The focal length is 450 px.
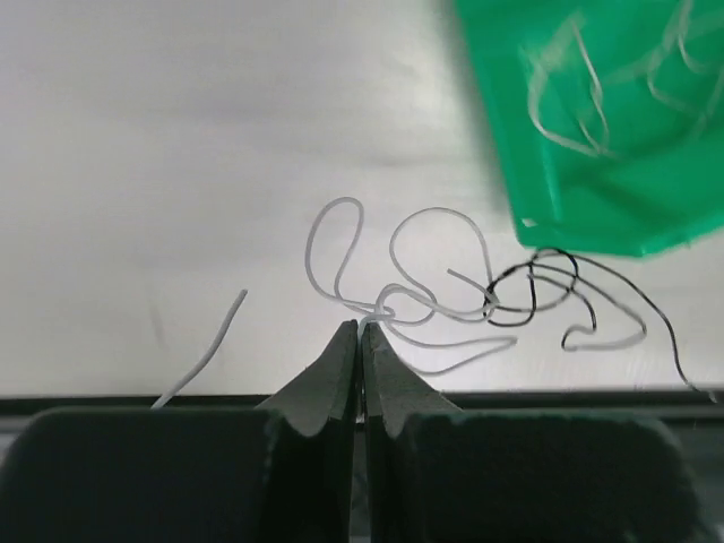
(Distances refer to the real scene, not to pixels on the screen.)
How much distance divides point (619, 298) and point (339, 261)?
191mm

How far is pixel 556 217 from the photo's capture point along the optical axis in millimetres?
233

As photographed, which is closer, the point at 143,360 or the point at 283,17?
the point at 283,17

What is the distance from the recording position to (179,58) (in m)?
0.236

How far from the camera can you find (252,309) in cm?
30.2

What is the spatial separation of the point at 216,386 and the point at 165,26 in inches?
9.24

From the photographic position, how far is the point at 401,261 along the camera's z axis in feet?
0.943

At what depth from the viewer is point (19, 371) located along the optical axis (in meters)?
0.324

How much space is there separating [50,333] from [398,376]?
1.030 feet

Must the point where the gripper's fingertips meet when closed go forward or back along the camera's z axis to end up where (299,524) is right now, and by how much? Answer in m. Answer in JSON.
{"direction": "back", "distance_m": 0.107}

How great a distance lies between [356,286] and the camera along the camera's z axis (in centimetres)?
29.5

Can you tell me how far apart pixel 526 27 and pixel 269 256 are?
187 mm

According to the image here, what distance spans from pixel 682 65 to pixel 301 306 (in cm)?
25.8

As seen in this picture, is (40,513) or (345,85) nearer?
(40,513)

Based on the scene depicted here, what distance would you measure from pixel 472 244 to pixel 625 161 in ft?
0.324

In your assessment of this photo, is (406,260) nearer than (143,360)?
Yes

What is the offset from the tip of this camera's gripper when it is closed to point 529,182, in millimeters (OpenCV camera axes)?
(88, -67, 81)

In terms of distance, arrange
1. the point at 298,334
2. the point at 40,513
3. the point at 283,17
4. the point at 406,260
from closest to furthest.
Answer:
1. the point at 40,513
2. the point at 283,17
3. the point at 406,260
4. the point at 298,334

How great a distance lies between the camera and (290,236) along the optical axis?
0.917 ft

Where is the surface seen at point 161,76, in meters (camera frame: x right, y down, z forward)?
(-0.111, -0.110, 0.240)

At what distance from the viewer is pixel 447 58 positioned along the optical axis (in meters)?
0.236

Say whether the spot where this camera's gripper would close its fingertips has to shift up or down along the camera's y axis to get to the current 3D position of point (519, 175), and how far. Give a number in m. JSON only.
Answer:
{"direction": "up", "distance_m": 0.071}

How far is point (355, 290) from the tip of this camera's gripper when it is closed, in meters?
0.147

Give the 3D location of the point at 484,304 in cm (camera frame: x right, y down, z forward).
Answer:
(8.2, 1.8, 30.2)

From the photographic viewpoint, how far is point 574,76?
235mm

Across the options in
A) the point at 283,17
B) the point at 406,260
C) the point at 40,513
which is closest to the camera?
the point at 40,513

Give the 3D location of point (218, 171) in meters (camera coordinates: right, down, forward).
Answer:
(-0.086, -0.063, 0.262)
